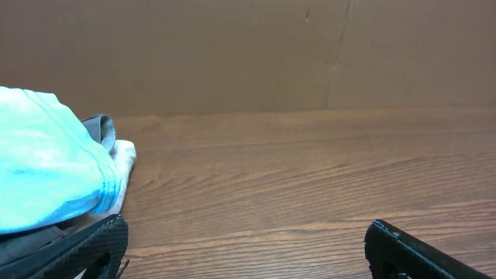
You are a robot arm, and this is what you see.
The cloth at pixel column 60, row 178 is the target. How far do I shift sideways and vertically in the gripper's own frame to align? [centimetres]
Left: 15.4 cm, then down: 4.6 cm

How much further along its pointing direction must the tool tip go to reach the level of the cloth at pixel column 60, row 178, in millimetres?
99 mm

